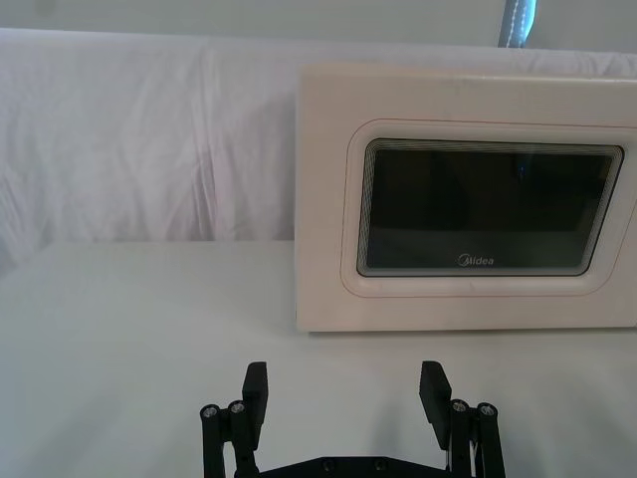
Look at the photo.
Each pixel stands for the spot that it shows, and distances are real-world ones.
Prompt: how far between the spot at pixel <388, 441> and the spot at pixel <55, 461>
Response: 23.6 cm

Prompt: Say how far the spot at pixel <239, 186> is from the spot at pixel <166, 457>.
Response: 46.2 cm

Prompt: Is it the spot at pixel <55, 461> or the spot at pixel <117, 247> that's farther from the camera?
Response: the spot at pixel <117, 247>

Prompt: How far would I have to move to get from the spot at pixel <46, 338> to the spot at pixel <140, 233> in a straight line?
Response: 30.4 cm

